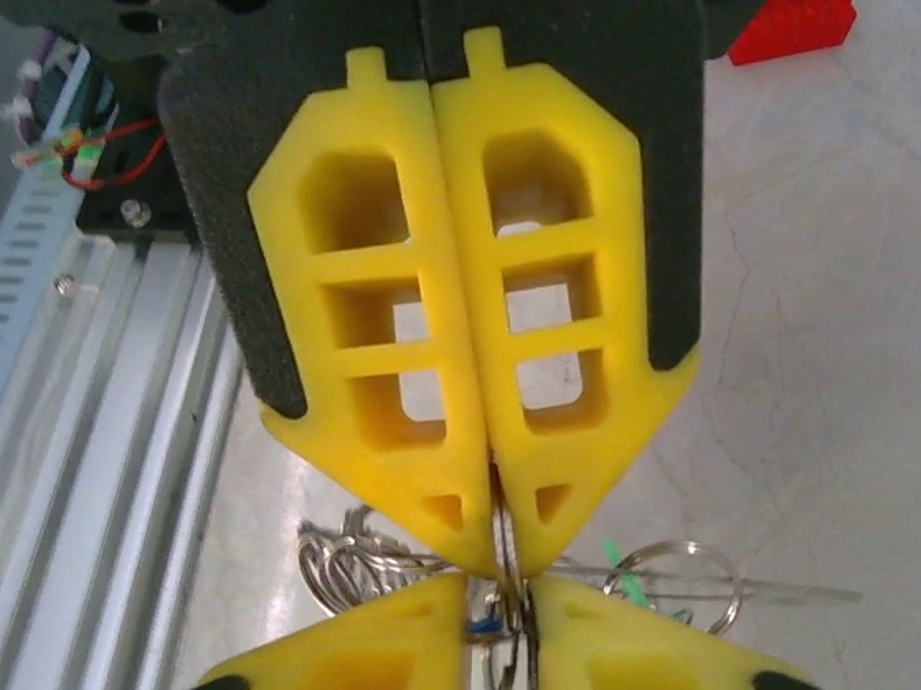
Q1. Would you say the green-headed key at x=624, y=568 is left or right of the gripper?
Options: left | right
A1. right

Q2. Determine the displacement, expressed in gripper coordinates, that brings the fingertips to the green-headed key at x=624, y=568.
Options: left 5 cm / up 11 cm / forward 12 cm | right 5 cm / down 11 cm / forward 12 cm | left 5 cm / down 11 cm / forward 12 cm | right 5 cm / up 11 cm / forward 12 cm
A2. right 5 cm / down 11 cm / forward 12 cm

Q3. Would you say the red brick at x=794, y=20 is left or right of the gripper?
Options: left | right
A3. right

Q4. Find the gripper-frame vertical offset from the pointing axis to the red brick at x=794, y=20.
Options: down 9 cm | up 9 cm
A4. up 9 cm

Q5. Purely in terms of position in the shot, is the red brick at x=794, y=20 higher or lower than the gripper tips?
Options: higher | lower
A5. higher

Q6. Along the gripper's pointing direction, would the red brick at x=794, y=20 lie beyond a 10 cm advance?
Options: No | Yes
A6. Yes

